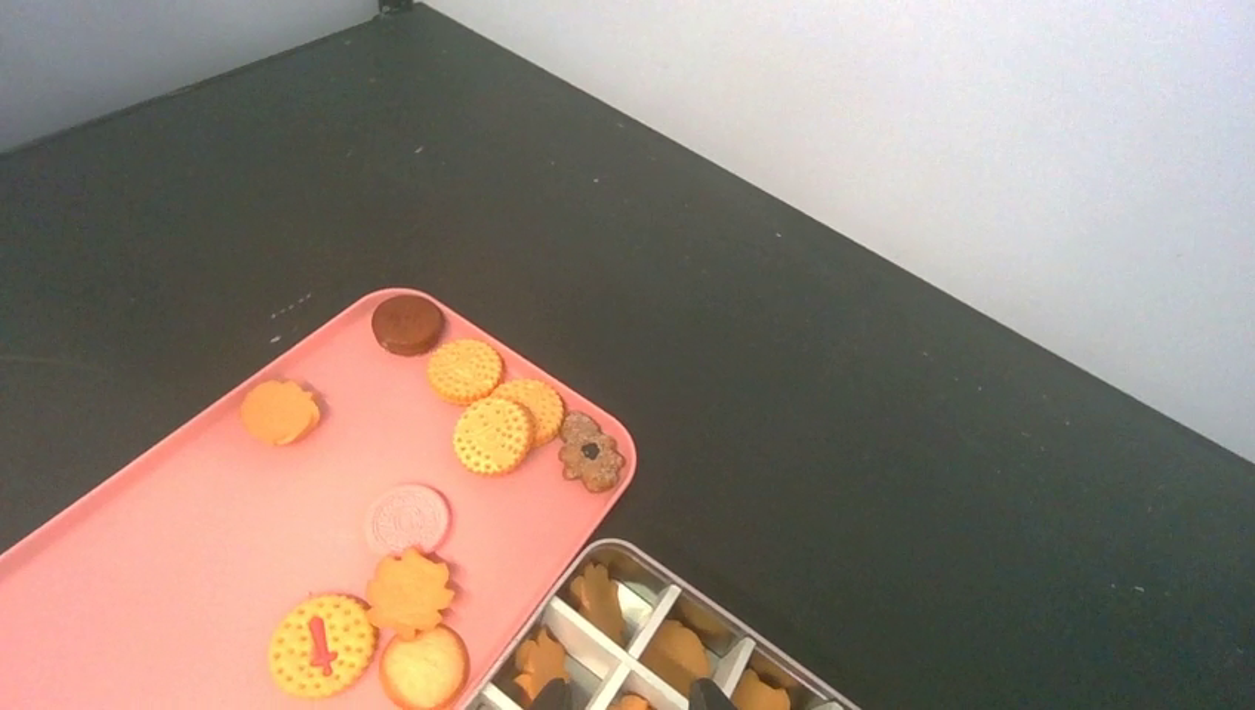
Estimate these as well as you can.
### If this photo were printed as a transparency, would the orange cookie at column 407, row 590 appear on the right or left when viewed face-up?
left

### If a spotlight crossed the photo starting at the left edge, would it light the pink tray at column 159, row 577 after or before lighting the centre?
before

